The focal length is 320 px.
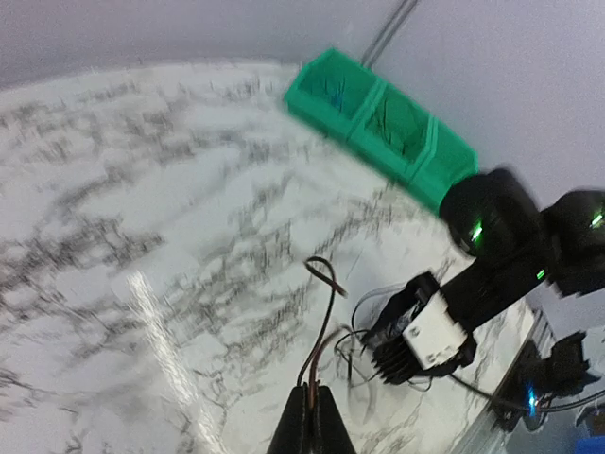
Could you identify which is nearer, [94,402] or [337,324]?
[94,402]

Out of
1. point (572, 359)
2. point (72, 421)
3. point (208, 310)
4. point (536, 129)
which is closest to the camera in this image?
point (72, 421)

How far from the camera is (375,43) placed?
688 millimetres

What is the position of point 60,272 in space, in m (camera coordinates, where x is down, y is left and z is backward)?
(0.038, 0.235, -0.239)

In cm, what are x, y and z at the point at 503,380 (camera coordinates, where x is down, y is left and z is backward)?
(23.5, -31.1, -40.8)

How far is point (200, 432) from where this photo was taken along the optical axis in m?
0.23

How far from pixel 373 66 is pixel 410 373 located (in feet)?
2.50

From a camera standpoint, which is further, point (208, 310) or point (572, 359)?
point (572, 359)

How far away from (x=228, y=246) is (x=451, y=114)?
57.2 centimetres

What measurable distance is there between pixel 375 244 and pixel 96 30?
52.7 centimetres

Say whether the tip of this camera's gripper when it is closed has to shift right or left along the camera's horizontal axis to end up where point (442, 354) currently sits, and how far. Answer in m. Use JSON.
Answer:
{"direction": "right", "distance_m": 0.105}

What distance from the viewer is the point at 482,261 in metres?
0.24

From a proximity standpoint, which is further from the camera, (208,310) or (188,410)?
(208,310)

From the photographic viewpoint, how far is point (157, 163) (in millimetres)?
345

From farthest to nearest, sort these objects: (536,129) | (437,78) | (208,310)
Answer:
(437,78) → (536,129) → (208,310)

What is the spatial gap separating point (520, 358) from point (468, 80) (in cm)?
56.1

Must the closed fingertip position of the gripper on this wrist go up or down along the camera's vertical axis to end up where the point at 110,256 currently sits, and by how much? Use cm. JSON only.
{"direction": "up", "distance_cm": 3.0}

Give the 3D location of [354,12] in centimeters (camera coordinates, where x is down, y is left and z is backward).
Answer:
(-47.8, -9.9, -57.5)

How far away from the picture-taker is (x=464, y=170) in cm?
56.8

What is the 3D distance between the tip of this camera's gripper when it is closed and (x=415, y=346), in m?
0.15

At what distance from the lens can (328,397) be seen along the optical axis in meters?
0.08

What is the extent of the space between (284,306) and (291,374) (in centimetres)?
7.1

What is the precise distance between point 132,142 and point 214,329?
247 mm

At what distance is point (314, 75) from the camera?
51.0 centimetres

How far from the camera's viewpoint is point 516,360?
0.44m

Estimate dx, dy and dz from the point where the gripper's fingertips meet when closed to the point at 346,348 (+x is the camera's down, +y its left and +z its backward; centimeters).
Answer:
(7.3, -4.1, -23.9)

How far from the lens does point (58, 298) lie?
0.747 ft
